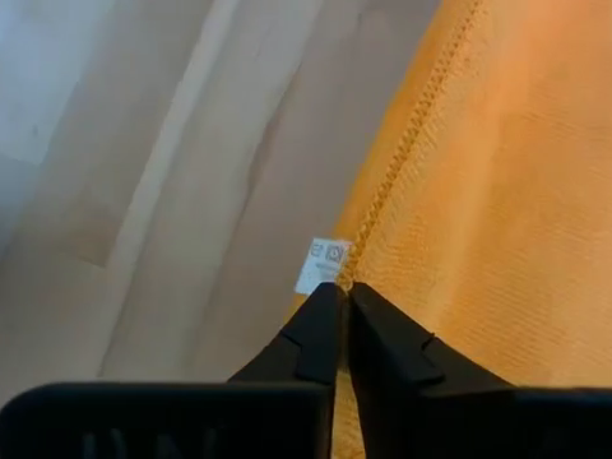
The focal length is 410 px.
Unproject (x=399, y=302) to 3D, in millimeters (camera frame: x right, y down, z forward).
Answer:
(29, 23, 129)

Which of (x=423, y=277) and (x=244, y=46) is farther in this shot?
(x=244, y=46)

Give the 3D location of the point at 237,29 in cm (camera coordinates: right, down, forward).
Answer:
(-2.8, -8.0, 16.6)

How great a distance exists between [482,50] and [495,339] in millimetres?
98

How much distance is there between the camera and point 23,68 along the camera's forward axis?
0.592 ft

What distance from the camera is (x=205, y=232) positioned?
0.499 feet

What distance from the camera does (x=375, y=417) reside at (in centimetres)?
7.6

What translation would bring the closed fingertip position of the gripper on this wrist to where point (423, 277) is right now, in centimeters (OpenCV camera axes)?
(2.7, -0.5, 2.2)

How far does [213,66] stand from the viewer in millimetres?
165

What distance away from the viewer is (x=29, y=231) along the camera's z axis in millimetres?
164

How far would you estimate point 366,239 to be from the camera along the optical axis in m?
0.131

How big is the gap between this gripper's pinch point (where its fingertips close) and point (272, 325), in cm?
4.1

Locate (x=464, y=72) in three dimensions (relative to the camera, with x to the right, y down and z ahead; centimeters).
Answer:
(5.5, -5.4, 14.2)

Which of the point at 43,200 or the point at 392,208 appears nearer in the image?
the point at 392,208

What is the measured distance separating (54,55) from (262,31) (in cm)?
9.3

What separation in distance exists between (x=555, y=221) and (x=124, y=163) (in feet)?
0.516

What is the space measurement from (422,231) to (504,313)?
1.41 inches

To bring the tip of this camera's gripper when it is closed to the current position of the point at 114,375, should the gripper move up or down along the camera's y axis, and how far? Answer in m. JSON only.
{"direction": "down", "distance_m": 0.032}

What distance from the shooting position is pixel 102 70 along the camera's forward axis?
173 mm

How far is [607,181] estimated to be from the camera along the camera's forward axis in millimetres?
132

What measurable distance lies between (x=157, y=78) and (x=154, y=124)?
2.0cm

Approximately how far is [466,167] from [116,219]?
130mm

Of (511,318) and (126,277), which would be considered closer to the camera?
(511,318)

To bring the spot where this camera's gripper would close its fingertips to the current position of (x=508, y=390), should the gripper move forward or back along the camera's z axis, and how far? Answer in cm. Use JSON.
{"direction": "back", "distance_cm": 7.4}

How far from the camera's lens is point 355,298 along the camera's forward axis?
9.3 centimetres
